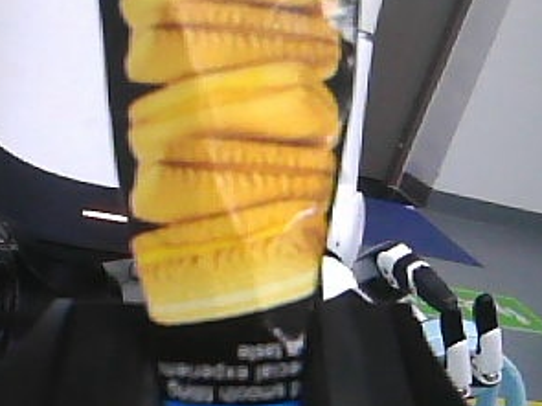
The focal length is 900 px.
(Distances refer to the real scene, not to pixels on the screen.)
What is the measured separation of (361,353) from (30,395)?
1.32 inches

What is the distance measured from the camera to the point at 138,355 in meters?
0.097

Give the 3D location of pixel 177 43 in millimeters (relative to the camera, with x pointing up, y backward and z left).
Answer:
(15, -86, 9)

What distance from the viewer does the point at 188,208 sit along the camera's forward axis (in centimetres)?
9.0

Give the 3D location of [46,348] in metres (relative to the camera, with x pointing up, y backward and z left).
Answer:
(-0.015, -0.099, 0.024)

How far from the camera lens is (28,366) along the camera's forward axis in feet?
0.317

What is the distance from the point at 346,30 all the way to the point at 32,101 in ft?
2.227

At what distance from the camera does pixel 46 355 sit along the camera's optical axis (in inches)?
3.85

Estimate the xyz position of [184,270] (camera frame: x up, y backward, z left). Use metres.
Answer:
(-0.007, -0.091, 0.009)

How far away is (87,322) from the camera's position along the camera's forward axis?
0.333 ft

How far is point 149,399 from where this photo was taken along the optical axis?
94 mm

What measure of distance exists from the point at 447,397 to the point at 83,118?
0.673 meters

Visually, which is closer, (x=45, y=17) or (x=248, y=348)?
(x=248, y=348)

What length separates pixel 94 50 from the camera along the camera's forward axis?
0.727m

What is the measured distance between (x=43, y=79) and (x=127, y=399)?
67.2cm

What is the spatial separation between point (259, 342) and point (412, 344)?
0.059ft

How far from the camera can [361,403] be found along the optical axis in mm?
91

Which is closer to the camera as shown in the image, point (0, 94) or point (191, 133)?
point (191, 133)

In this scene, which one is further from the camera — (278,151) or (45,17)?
(45,17)

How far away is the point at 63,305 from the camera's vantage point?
0.106 meters
